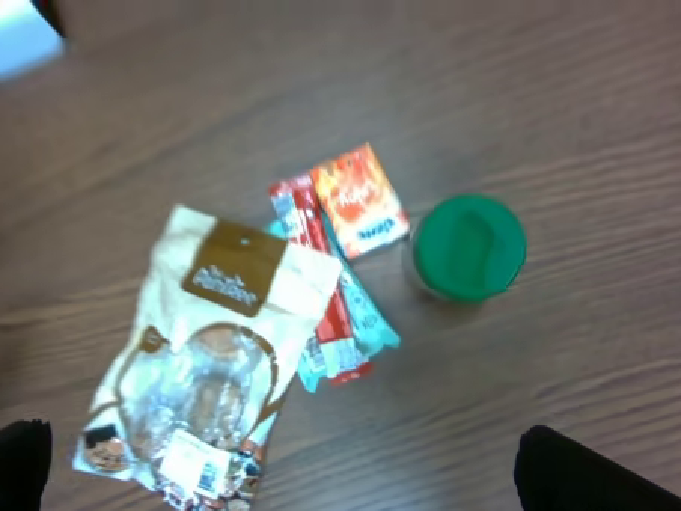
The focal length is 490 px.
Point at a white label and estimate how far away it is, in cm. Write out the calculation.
Location: (193, 468)
Opposite edges: (166, 452), (222, 480)
Size in the image = √((222 - 166)² + (480 - 452)²) = 63 px
Real size ≈ 4.9 cm
Depth = focal length · real size / size in the image = 490 · 4.9 / 63 = 38.1 cm
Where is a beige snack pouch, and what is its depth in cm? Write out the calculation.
Location: (240, 285)
Opposite edges: (157, 490), (258, 230)
Size in the image = √((258 - 157)² + (490 - 230)²) = 279 px
Real size ≈ 21.8 cm
Depth = focal length · real size / size in the image = 490 · 21.8 / 279 = 38.3 cm
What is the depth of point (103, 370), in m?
0.42
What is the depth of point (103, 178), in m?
0.43
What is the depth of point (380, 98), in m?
0.39
